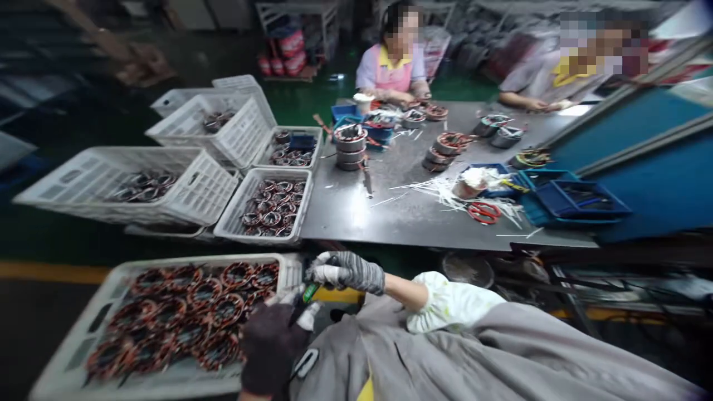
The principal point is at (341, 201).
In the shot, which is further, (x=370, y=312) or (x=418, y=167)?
(x=418, y=167)

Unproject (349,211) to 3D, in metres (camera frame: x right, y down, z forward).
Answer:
(0.032, 0.052, 0.669)

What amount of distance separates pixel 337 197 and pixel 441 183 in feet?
1.528

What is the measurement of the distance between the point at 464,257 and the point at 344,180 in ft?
3.475

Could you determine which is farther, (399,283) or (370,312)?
(370,312)

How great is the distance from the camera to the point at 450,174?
822mm

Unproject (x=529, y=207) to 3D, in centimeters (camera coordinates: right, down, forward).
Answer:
(73.7, 3.7, 69.2)

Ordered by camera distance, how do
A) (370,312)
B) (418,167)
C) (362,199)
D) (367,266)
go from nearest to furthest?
(367,266), (370,312), (362,199), (418,167)

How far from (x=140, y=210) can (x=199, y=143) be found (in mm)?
571

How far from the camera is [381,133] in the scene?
0.734 meters

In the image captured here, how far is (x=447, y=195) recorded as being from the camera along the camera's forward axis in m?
0.730

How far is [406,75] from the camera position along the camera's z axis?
1.137 m

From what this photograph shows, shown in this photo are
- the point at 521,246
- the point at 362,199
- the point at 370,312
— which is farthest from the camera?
the point at 521,246

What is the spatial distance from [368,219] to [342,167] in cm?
32.0

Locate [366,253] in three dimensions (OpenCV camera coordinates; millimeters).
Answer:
(164, 465, 1171)

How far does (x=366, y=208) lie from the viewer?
673mm

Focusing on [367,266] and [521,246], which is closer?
[367,266]

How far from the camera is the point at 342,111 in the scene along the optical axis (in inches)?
38.83

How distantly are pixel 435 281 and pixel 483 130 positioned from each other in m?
1.066

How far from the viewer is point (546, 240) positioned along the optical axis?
0.646 meters

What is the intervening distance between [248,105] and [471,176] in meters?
1.369

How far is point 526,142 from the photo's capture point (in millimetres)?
970

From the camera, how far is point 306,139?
1.417m
